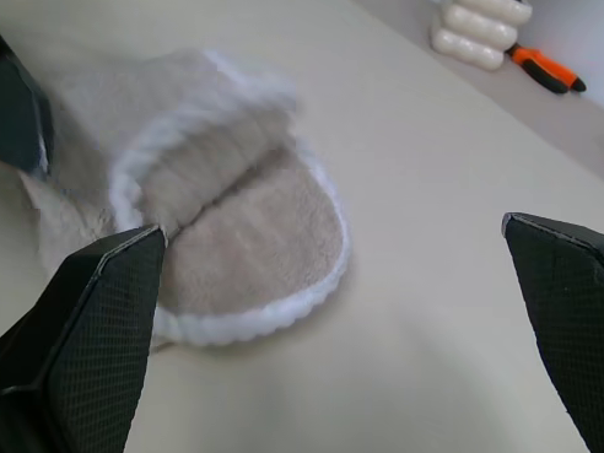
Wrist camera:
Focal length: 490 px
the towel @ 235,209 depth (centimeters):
21.3
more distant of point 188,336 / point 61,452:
point 188,336
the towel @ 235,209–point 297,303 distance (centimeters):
5.1
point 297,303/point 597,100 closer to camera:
point 297,303
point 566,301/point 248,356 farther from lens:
point 248,356
